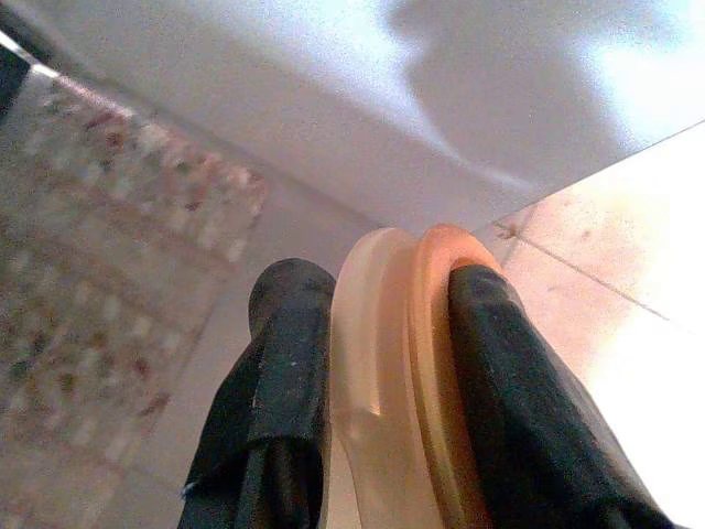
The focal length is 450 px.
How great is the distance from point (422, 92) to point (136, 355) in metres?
0.62

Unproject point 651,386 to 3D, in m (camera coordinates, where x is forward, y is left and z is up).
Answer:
(0.689, -0.456, -0.190)

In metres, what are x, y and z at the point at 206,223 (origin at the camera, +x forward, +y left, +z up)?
(0.679, 0.230, 0.062)

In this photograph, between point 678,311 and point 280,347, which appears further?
point 678,311

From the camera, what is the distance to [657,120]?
0.15 m

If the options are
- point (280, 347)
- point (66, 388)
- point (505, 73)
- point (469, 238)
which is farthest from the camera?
point (66, 388)

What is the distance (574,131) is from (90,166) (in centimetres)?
70.6

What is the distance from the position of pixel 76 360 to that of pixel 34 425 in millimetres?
112

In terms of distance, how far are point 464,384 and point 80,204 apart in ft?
2.48

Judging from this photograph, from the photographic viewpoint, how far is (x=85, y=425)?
0.67 meters

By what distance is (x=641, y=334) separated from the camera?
27.25 inches

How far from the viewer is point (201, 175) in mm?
680

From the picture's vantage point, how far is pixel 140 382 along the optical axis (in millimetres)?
671

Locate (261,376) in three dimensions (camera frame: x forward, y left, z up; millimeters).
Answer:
(61, 13, -15)

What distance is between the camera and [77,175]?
0.68 m

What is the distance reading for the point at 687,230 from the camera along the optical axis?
70.2cm

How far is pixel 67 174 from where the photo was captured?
67.5 centimetres

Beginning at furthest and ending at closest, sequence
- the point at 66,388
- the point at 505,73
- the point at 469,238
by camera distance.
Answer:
the point at 66,388 → the point at 505,73 → the point at 469,238

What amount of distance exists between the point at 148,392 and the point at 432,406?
710mm

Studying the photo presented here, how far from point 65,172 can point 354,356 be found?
0.77m

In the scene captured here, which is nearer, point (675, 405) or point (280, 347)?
point (280, 347)

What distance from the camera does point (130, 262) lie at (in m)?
0.67

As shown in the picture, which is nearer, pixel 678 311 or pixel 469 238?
pixel 469 238
